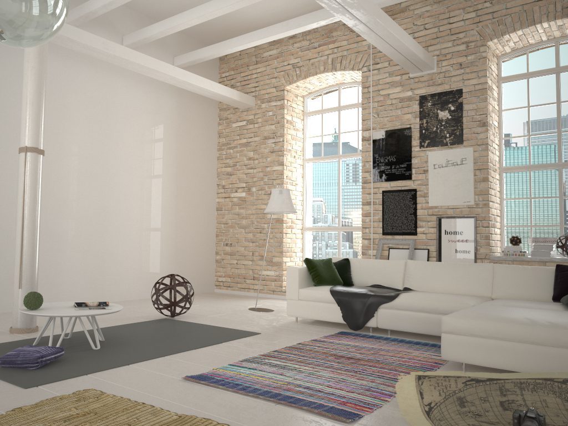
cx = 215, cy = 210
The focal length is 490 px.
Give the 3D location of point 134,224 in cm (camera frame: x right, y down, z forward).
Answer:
(-133, 23, 810)

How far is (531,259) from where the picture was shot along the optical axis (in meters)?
6.19

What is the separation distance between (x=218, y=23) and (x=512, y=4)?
4.44m

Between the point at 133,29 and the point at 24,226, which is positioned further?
the point at 133,29

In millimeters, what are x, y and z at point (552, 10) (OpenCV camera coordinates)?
(4231, -2519, 6221)

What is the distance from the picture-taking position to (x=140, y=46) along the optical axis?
27.3 ft

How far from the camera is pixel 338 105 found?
8860mm

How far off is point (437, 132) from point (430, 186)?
772 mm

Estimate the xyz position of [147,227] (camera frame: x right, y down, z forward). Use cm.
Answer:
(-115, 29, 831)

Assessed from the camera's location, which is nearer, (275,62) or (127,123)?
(127,123)

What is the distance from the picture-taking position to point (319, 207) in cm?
898

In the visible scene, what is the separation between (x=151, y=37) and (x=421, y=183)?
4601mm

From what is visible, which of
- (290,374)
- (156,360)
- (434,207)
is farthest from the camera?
(434,207)

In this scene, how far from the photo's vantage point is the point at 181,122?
899 centimetres

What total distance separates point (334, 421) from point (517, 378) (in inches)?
45.0

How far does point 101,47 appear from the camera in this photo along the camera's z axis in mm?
6582

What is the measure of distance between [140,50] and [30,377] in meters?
6.23

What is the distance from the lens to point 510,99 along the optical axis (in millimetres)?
7092

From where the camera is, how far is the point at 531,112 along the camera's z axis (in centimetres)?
690

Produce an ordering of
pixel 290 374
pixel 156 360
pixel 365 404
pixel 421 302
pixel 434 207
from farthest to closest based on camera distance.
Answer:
pixel 434 207 → pixel 421 302 → pixel 156 360 → pixel 290 374 → pixel 365 404

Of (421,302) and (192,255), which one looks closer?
(421,302)

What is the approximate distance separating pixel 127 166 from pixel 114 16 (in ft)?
7.89

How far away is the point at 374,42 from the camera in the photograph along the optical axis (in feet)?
20.3
